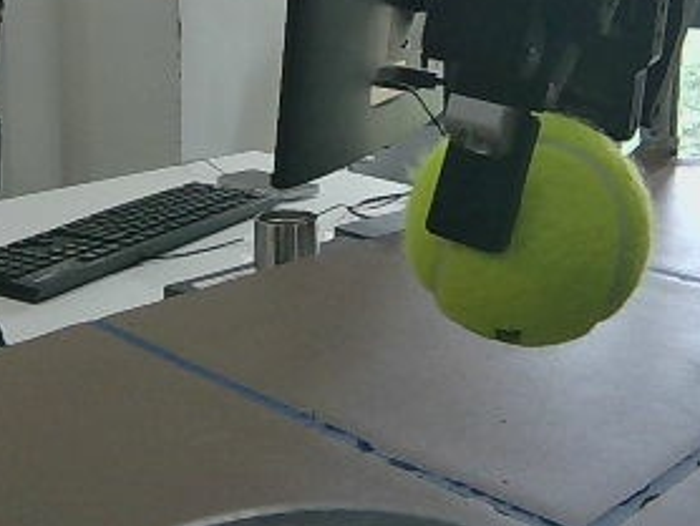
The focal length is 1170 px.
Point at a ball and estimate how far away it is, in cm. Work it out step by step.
Location: (570, 265)
Endpoints: (413, 267), (648, 202)
Size in pixels = √((648 - 413)² + (267 - 202)²) = 244 px
Actual size ≈ 6.6 cm
Distance from the camera = focal length × actual size / size in pixels = 1170 × 6.6 / 244 = 31.6 cm
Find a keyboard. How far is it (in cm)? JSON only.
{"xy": [44, 265], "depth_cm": 123.2}
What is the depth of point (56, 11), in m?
2.723
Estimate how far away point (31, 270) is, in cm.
121.3
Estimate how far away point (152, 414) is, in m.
0.680
